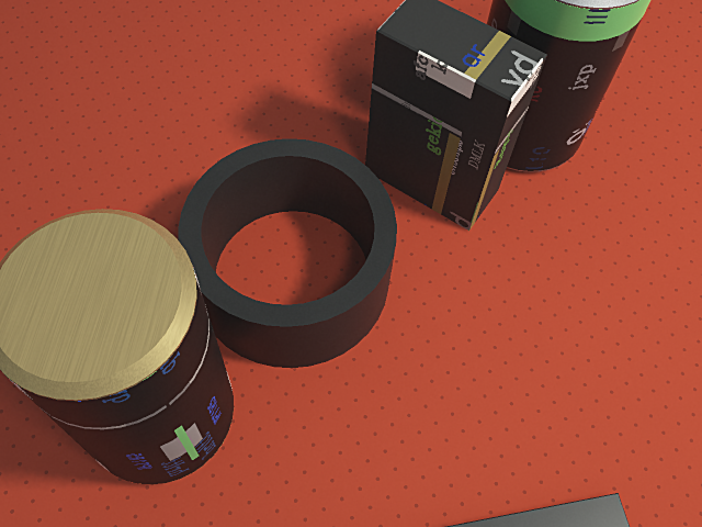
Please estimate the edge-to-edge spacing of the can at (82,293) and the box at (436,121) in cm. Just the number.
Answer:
12.9
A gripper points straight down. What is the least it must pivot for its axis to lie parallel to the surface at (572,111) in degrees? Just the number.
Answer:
0
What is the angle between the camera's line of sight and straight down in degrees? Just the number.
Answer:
28
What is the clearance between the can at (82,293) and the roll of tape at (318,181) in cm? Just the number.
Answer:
0.8
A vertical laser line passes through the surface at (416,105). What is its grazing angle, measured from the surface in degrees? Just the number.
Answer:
0
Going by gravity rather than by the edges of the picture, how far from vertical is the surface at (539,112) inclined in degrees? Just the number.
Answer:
0
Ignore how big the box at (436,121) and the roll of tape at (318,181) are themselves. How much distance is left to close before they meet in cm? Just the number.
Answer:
2.6
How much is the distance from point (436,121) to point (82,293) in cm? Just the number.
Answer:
17.6
